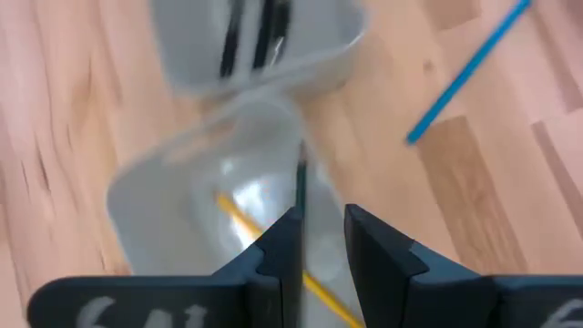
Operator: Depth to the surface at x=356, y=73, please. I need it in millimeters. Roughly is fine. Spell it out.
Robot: Two hundred fifty-nine millimetres.
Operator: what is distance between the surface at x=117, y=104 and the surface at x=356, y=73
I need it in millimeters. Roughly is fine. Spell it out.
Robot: Two hundred thirty-two millimetres.
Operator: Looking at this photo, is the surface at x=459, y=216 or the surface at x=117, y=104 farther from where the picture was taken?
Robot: The surface at x=117, y=104.
